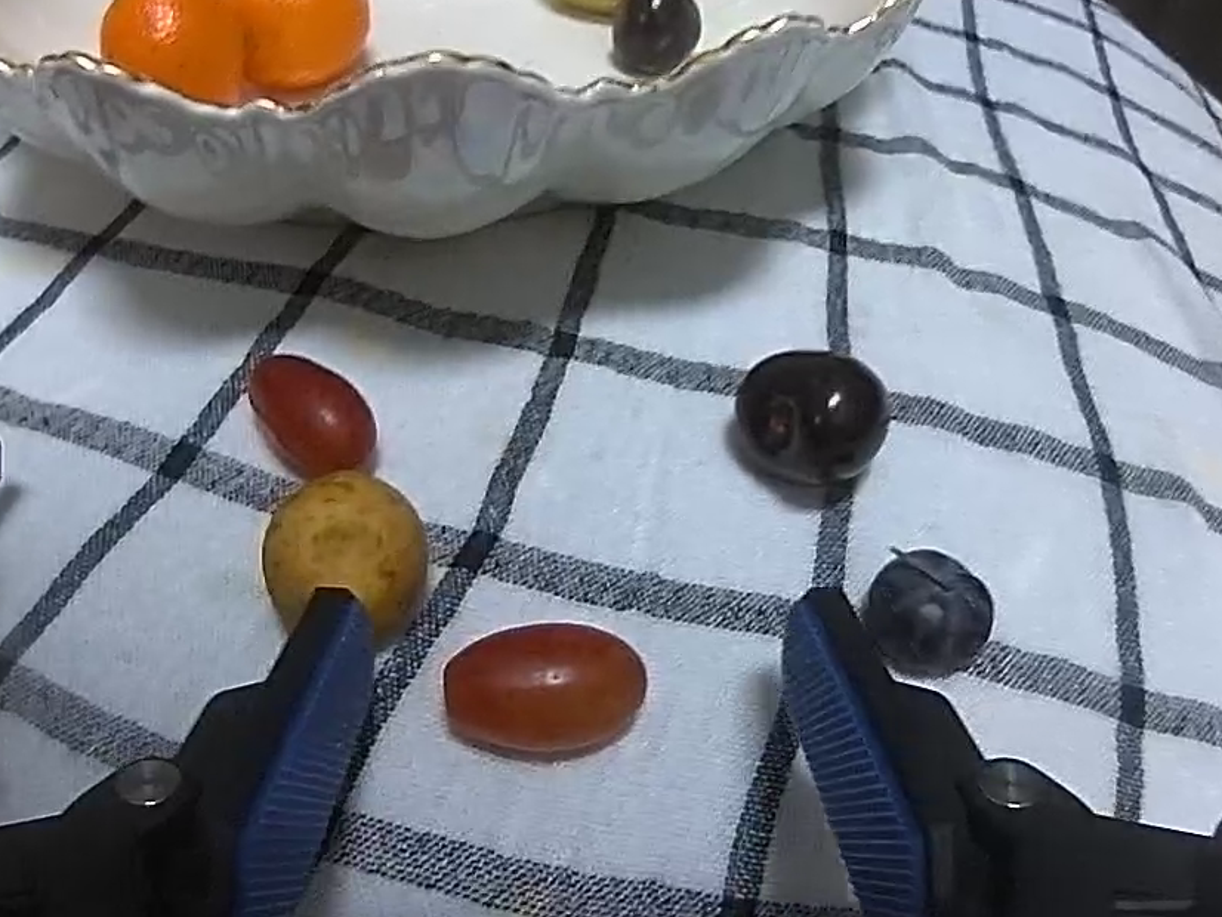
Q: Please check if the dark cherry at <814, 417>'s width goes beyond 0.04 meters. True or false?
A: False
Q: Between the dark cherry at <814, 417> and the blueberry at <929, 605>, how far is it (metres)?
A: 0.04
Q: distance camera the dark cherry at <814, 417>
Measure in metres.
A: 0.15
